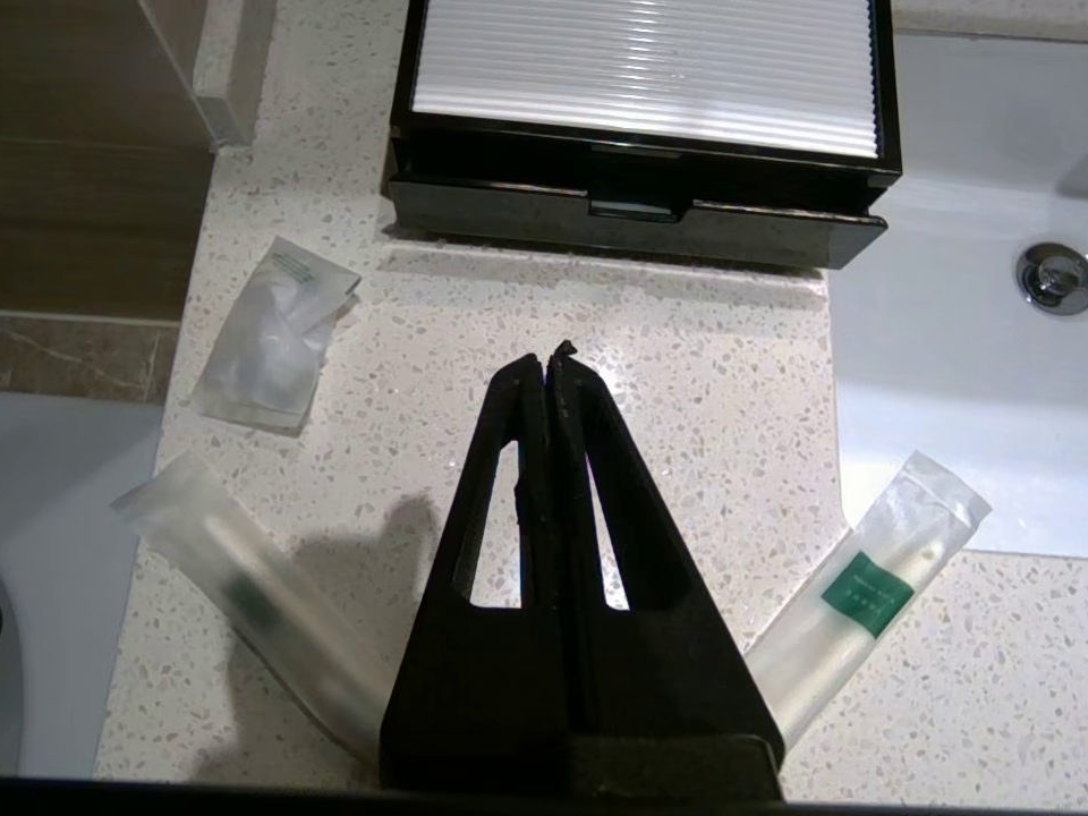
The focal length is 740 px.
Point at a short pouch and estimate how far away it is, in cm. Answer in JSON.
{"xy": [273, 336], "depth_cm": 32.1}
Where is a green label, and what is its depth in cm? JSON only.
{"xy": [863, 601], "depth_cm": 31.0}
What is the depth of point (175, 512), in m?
0.314
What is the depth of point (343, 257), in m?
0.360
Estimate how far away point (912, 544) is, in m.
0.318
